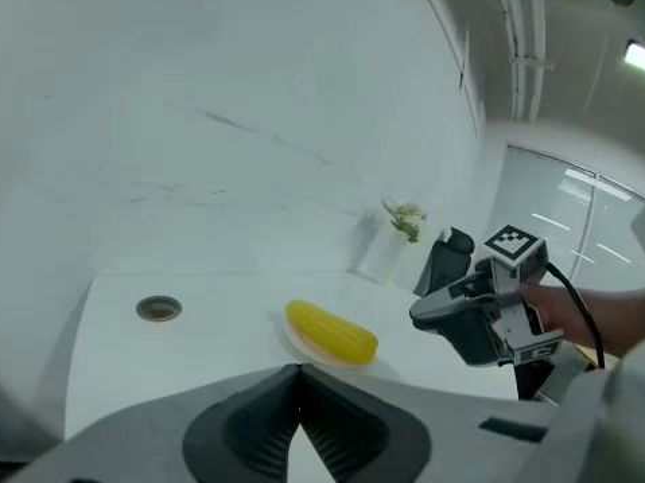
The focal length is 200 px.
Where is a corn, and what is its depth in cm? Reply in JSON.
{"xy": [348, 341], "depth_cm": 27.4}
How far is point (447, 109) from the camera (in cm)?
82.8
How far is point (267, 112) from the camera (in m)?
0.36
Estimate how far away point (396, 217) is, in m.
0.67
